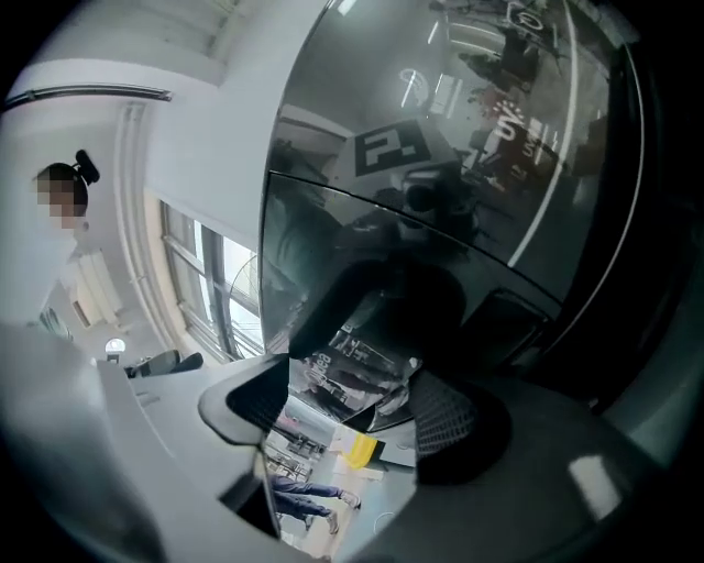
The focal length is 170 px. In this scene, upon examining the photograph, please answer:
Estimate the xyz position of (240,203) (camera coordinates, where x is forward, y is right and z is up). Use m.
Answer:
(0.960, -0.730, 0.488)

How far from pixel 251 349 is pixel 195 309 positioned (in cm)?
156.3

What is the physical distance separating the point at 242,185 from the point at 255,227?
0.297 metres

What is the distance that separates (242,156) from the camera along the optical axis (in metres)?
0.818

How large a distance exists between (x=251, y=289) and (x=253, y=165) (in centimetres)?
134.3

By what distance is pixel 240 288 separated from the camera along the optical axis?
180.5cm

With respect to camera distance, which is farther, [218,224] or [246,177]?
[218,224]

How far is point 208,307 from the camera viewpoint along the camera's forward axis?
214.2cm

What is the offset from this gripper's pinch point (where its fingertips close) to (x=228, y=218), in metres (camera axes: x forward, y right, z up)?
(0.933, -0.881, 0.481)

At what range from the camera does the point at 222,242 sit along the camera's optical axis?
1610 millimetres

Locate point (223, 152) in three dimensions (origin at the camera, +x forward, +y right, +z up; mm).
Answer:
(836, -870, 868)

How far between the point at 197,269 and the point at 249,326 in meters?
1.107

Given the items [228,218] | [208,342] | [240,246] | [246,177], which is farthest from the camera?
[208,342]

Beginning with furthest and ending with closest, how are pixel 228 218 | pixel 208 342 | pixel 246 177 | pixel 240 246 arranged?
pixel 208 342 > pixel 240 246 > pixel 228 218 > pixel 246 177

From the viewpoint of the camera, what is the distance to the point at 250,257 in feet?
5.108

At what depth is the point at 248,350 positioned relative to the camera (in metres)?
2.195

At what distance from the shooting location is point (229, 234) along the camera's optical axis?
42.96 inches

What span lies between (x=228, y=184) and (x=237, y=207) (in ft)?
0.618

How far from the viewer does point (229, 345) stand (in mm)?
2377

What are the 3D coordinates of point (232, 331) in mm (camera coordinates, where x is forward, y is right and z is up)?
(2182, -1772, -859)

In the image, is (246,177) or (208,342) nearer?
(246,177)

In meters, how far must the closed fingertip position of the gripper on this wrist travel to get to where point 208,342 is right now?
4.044

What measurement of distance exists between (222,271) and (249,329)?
880mm

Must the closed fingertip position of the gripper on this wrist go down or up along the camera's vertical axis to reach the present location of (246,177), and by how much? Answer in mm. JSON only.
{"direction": "up", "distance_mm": 679}

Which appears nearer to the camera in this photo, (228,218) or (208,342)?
(228,218)

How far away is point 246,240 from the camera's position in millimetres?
1056
